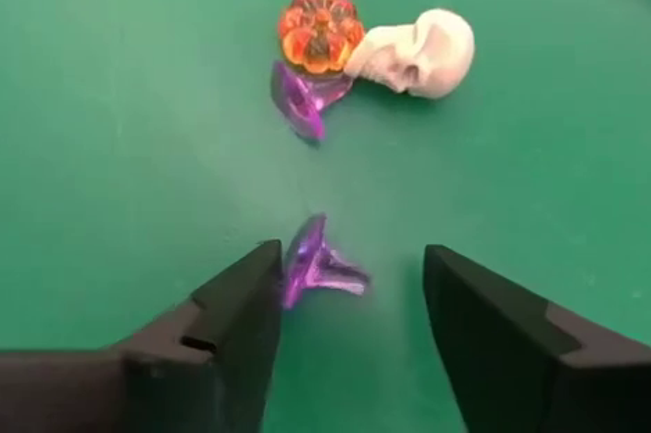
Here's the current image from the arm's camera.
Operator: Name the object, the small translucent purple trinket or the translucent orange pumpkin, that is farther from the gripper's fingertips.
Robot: The translucent orange pumpkin.
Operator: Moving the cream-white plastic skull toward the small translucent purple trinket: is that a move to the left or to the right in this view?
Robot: Left.
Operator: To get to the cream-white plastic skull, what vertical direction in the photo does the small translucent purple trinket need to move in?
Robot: Up.
